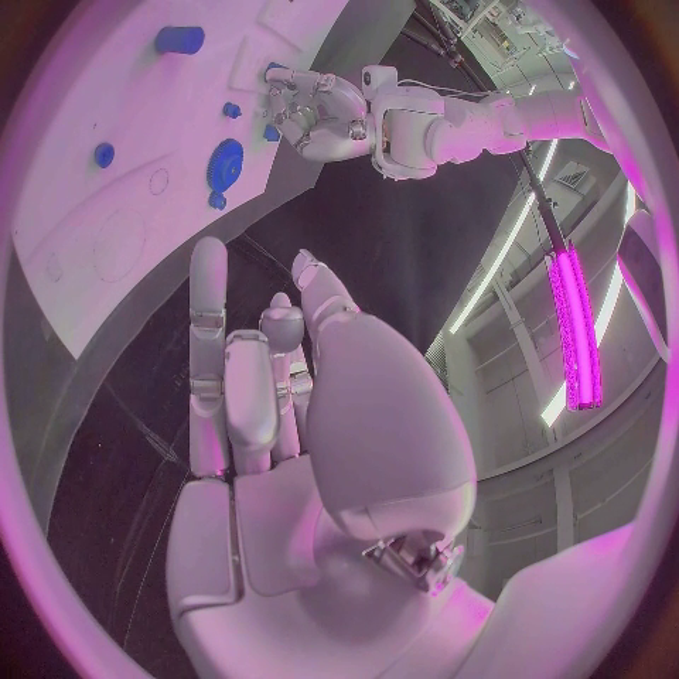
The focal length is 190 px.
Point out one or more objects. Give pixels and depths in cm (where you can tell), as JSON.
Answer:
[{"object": "board", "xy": [85, 211]}, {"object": "gear", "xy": [225, 163], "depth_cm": 17.4}]

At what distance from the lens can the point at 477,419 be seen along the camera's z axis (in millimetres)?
1902

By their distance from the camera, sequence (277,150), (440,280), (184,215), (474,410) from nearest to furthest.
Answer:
(184,215), (277,150), (440,280), (474,410)

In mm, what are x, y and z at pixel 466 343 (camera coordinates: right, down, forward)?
(1923, 40, 2372)

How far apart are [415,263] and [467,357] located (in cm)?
193.1

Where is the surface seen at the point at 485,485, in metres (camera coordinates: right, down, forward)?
(1.518, 1.165, 1.317)

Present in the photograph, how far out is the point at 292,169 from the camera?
1.324ft

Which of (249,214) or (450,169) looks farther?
(450,169)

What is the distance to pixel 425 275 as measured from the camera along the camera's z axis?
1.030m

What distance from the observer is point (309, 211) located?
878mm

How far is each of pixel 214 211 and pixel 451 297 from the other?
1.287 metres

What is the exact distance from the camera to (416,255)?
979 mm

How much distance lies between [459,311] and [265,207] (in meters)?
2.451

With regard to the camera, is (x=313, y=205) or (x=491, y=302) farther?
(x=491, y=302)

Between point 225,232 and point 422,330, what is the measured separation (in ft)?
3.980

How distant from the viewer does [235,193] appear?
0.258m

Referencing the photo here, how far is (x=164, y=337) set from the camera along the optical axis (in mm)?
571

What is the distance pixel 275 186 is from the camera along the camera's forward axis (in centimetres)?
38.2
